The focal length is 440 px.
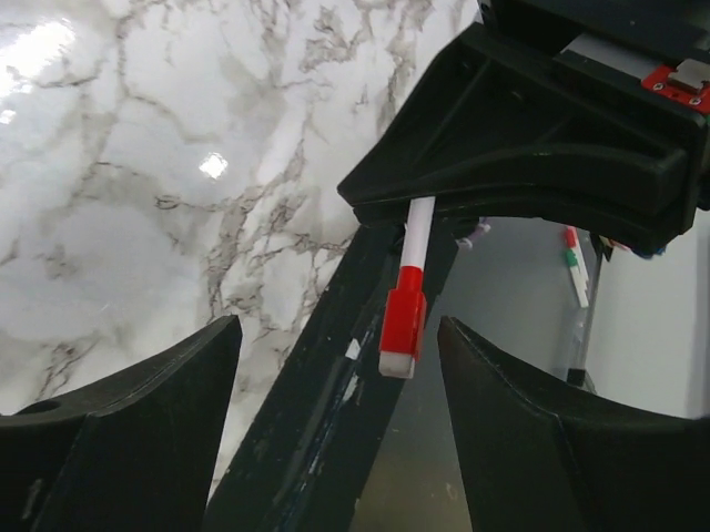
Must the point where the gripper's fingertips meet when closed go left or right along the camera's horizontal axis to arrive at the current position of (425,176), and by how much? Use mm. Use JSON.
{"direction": "right", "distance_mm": 33}

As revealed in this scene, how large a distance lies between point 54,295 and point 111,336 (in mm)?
32

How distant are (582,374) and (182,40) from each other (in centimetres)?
70.6

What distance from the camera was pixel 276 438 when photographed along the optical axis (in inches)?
11.16

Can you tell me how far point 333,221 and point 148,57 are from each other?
0.518 ft

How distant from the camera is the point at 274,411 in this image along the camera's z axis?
28.4cm

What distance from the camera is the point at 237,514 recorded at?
10.23 inches

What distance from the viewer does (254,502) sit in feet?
0.882

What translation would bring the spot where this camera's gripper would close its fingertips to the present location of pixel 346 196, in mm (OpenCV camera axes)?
(1, -51, 41)

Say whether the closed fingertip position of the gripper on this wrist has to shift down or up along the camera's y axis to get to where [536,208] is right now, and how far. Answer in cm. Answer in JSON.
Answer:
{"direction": "up", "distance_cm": 4.2}

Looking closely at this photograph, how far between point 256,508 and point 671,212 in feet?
0.882

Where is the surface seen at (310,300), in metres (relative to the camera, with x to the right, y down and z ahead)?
(-0.034, 0.021, 0.311)

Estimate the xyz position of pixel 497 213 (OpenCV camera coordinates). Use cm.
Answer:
(5.6, -2.3, 17.4)

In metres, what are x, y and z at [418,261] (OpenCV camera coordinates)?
(0.023, -0.004, 0.165)

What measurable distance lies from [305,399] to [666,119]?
0.851 feet

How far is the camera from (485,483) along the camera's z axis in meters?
0.098

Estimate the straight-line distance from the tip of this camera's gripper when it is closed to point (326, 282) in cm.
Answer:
17.5

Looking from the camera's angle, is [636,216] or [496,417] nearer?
[496,417]

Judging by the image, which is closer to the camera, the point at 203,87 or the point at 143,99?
the point at 143,99

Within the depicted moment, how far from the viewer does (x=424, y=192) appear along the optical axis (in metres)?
0.170

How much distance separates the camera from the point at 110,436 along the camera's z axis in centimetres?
7.2

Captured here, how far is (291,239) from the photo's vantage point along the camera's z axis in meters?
0.300

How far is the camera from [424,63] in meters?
0.437

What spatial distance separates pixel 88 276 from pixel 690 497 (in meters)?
0.232

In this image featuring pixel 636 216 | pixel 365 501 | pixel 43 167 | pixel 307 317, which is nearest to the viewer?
pixel 636 216

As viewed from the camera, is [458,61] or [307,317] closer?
[458,61]

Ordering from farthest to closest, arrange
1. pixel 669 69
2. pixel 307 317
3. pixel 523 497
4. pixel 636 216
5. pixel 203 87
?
pixel 307 317, pixel 203 87, pixel 636 216, pixel 669 69, pixel 523 497
